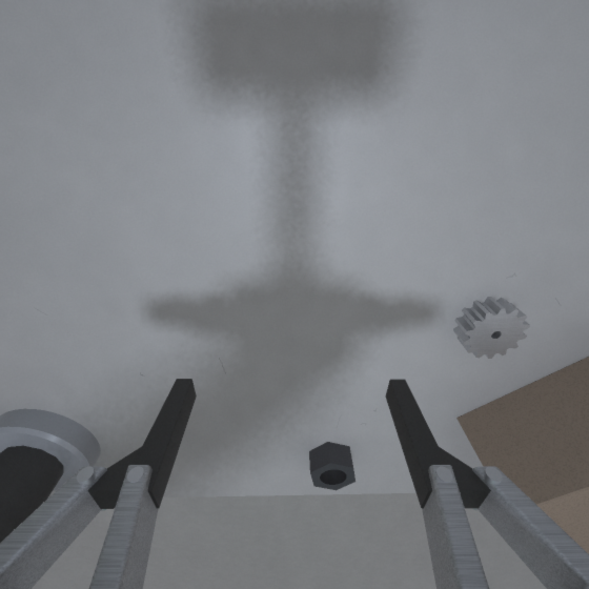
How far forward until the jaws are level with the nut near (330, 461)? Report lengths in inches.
~2.2 in.
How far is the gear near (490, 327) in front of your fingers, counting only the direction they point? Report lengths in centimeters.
~6.5 cm.
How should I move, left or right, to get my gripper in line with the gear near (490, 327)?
Right.
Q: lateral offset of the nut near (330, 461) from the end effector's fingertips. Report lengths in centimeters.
Right: 3.3 cm.
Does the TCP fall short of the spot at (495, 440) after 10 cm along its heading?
No.
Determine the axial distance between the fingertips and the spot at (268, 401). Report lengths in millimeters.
~77 mm.
